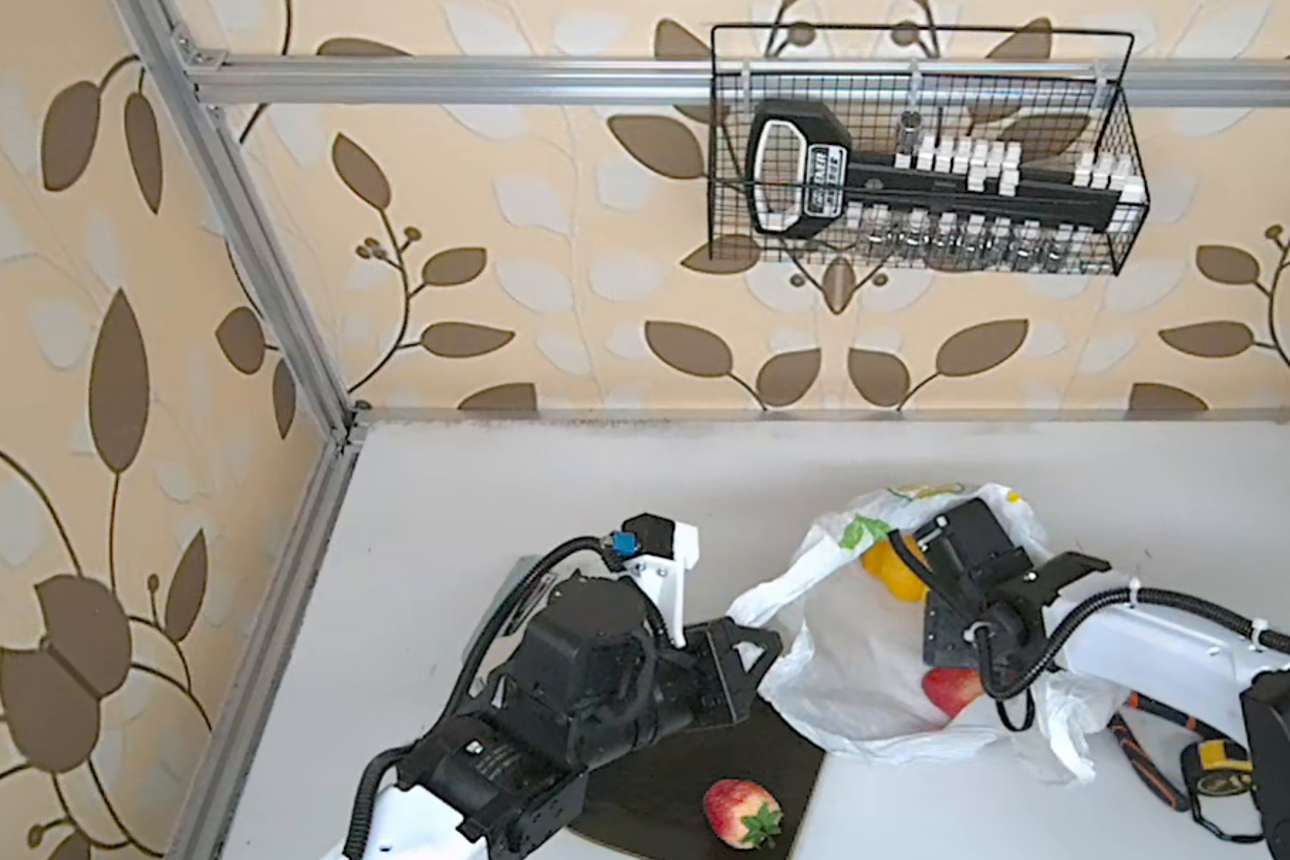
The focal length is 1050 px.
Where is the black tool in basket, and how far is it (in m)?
(801, 178), 0.862 m
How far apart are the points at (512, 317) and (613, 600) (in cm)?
65.4
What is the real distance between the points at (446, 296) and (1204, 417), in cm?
89.3
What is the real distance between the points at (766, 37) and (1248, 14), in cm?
41.7
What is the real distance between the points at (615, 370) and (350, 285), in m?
0.300
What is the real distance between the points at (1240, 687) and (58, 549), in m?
0.843
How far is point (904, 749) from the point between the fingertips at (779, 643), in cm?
17.6
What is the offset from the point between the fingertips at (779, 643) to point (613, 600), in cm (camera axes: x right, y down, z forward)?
-9.6, -4.4, -17.1
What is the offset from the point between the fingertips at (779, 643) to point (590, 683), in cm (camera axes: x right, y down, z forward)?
-10.8, 0.2, -17.5
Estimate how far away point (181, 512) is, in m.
0.968
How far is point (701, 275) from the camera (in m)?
1.116
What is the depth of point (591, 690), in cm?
59.4
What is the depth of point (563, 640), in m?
0.564
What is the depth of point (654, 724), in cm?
65.0
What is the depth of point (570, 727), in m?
0.579
